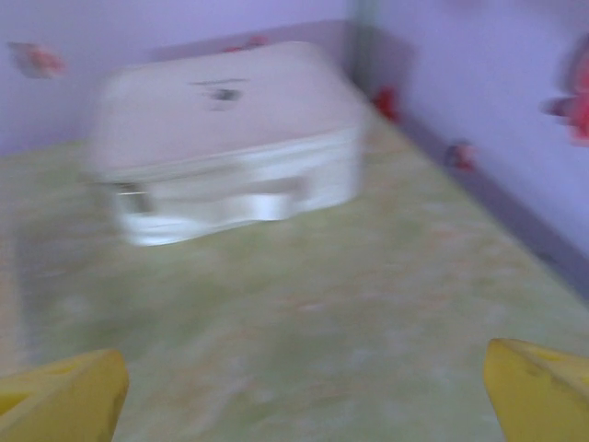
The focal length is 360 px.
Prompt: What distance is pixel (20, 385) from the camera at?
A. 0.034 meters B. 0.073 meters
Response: B

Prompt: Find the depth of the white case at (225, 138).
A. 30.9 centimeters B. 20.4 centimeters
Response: A

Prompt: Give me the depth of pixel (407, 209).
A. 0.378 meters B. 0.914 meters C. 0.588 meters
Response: A

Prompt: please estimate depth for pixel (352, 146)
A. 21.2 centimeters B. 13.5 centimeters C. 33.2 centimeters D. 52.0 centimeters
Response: C

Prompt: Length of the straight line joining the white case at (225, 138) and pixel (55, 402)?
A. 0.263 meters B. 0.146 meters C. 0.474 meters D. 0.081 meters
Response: A

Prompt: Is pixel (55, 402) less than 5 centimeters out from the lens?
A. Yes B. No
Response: B

